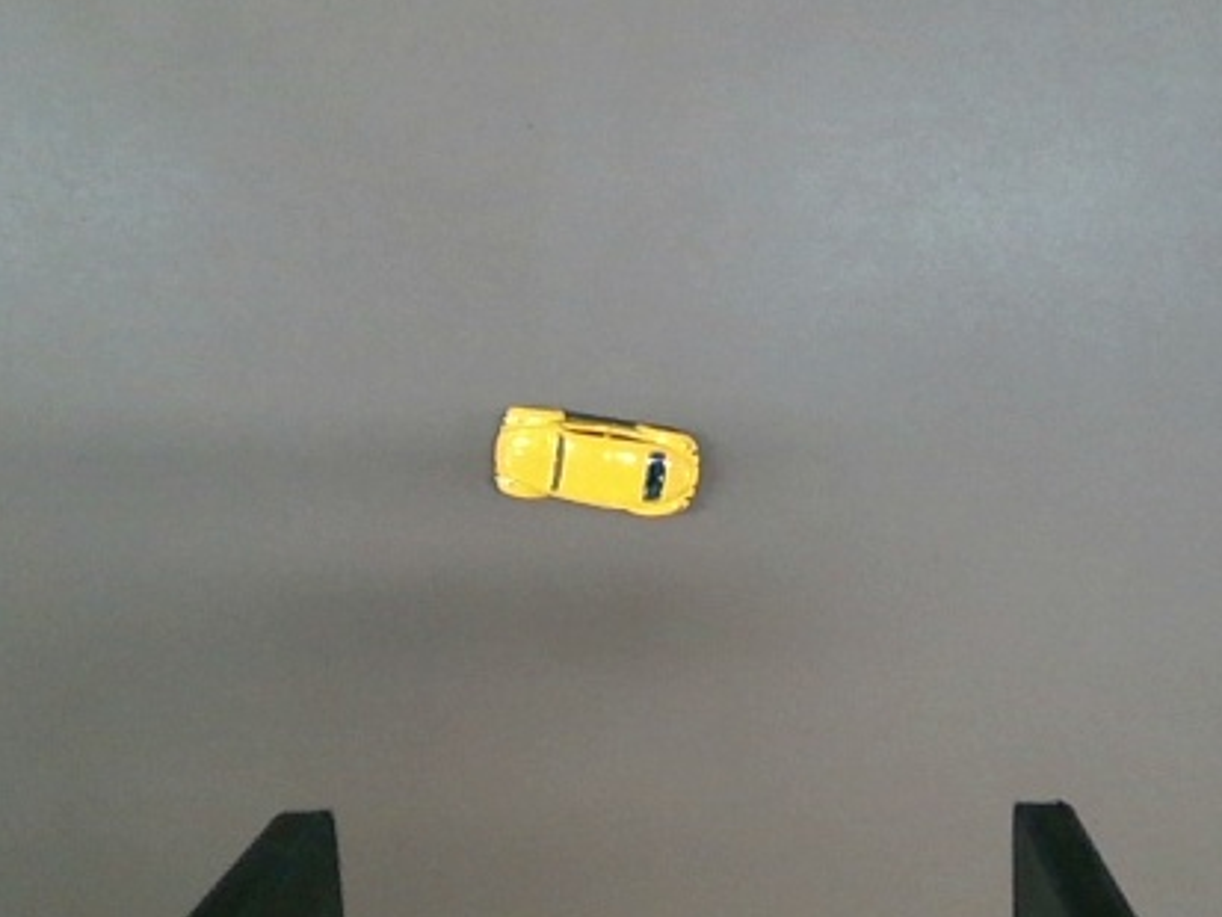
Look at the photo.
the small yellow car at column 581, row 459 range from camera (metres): 0.567
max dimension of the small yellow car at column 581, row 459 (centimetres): 10.3
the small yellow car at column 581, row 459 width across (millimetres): 45
